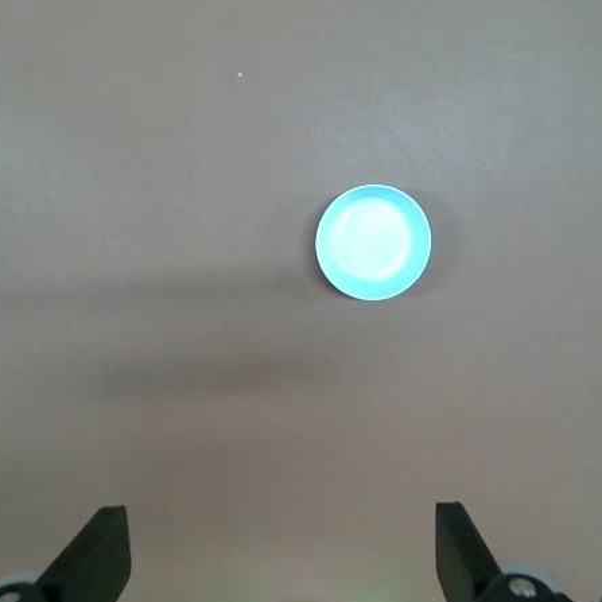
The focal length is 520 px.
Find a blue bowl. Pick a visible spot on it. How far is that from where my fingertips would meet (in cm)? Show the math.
Where the fingertips would meet: at (282, 512), depth ≈ 16.4 cm
Blue bowl: at (375, 229), depth ≈ 57.9 cm
Ahead = object depth - fingertip depth = 57.9 - 16.4 = 41.5 cm
Right of the fingertips ≈ 7.5 cm
Down from the fingertips ≈ -16.3 cm
Total distance = sqrt(ahead^2 + right^2 + down^2) = sqrt(41.5^2 + 7.5^2 + (-16.3)^2) = 45.2 cm
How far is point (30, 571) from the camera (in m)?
0.72
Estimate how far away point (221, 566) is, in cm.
69.9
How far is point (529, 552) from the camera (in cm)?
67.2
